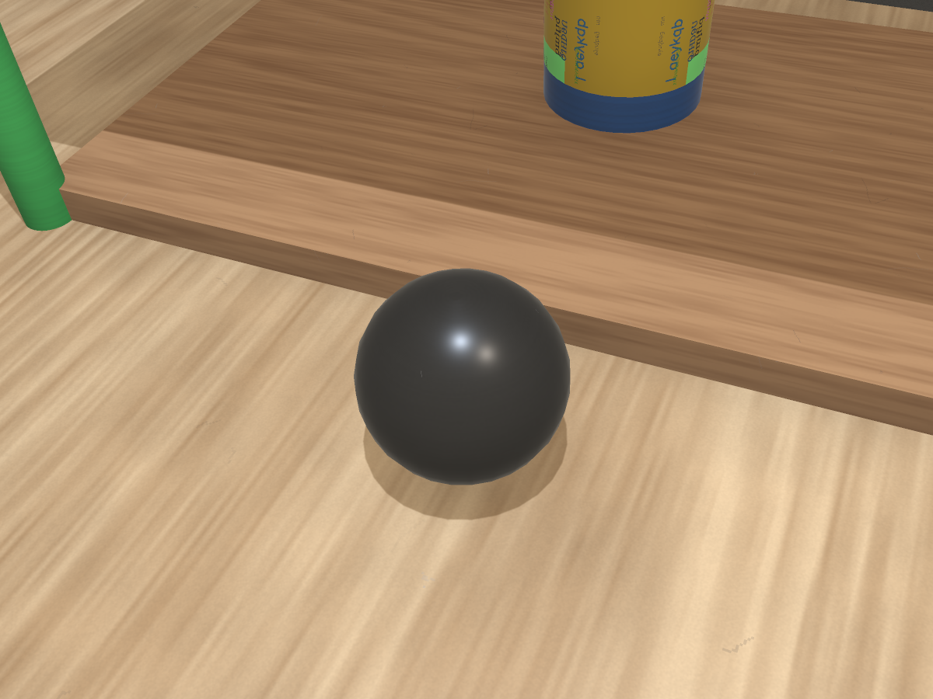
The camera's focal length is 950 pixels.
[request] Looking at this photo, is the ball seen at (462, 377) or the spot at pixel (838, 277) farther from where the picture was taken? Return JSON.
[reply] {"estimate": "spot at pixel (838, 277)"}
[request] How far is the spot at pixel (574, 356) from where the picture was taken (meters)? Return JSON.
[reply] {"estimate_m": 0.293}
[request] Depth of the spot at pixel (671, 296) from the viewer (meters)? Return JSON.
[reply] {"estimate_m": 0.289}
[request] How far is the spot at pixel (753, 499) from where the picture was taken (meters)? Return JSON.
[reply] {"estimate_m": 0.252}
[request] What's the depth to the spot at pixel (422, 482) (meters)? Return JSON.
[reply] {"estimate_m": 0.262}
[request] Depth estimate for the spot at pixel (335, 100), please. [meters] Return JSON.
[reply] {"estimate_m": 0.381}
